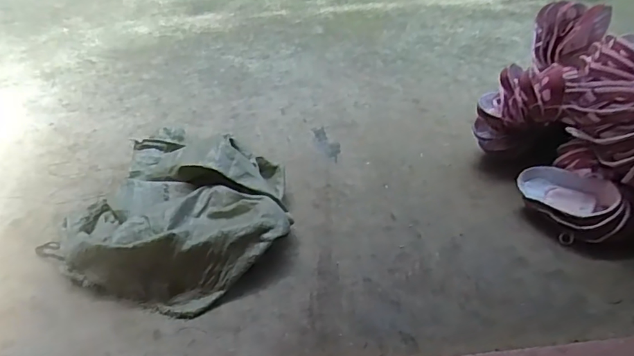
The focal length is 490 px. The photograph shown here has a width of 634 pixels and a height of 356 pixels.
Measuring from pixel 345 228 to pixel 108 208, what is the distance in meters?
0.715

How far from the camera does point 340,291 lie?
4.000 feet

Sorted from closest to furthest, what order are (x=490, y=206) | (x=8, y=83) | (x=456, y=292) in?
(x=456, y=292), (x=490, y=206), (x=8, y=83)

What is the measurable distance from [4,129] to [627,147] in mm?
2230

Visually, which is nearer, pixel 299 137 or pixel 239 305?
pixel 239 305

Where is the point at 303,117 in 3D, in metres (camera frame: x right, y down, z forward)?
(-0.065, -0.254, 2.099)

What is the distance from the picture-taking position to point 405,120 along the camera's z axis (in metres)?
2.099

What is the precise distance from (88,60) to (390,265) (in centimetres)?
201.9

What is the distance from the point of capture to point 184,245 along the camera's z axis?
1.140 meters

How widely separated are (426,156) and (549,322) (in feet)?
2.397

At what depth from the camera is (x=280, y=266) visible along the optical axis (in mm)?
1291

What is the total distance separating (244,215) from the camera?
1291mm

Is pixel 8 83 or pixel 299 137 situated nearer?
pixel 299 137

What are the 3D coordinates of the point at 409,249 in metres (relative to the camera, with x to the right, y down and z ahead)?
(0.254, 0.203, 1.373)

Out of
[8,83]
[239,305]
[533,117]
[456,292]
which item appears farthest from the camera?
[8,83]

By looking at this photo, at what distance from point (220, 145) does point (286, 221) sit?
1.058 ft

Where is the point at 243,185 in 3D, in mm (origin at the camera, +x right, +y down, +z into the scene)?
(-219, 25, 1406)

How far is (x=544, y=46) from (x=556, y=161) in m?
0.959

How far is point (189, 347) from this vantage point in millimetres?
1053

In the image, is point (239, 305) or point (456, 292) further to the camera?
point (456, 292)

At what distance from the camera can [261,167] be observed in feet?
4.961

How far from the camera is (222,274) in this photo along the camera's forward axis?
1.171 metres

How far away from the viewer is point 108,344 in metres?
1.043
